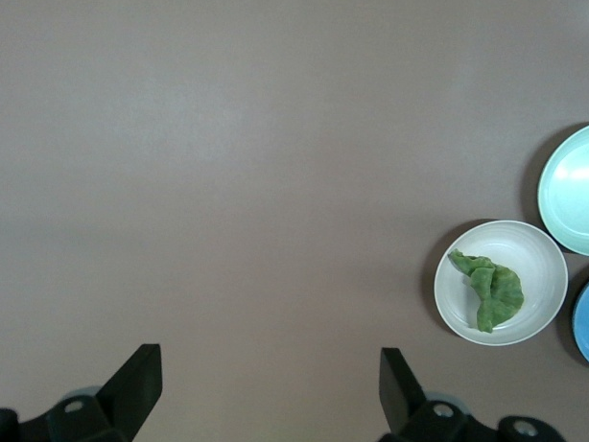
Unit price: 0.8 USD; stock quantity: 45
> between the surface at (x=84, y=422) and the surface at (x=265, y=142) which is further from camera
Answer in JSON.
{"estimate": "surface at (x=265, y=142)"}
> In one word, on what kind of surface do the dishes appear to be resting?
Tabletop
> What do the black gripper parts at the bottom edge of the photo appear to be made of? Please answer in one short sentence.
They appear to be made of hard plastic or metal.
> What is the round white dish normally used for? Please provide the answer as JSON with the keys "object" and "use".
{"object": "white dish", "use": "holding or serving food"}
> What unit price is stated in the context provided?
0.8 USD
